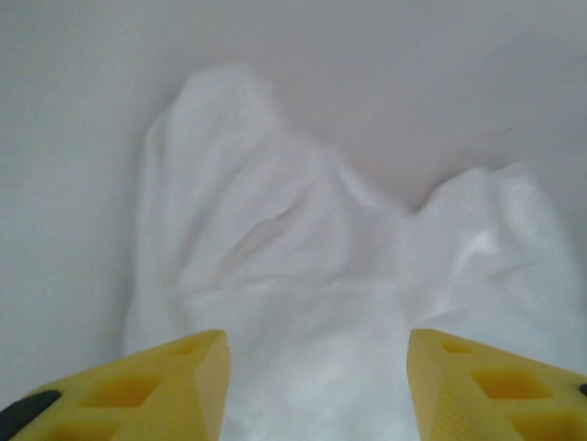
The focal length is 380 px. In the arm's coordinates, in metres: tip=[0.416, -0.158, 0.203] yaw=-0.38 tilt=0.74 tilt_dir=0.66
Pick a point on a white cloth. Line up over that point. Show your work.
White cloth: at (267, 245)
Where the gripper would land: (208, 302)
Error right in the picture: about 0.039 m
Error up in the picture: about 0.037 m
Picture right, in the arm's axes = (cos(yaw), sin(yaw)) = (cos(-0.38), sin(-0.38)) = (0.929, -0.371)
Picture up, in the arm's axes = (-sin(yaw), cos(yaw)) = (0.371, 0.929)
Move = error right * picture right + error up * picture up = 0.039 * (0.929, -0.371) + 0.037 * (0.371, 0.929) = (0.050, 0.020) m
New position = tip + move = (0.416, -0.158) + (0.050, 0.020) = (0.466, -0.138) m
Length of the move = sqrt(0.050^2 + 0.020^2) = 0.054 m
Already lined up (within 0.02 m)? 0.054 >= 0.02, so no
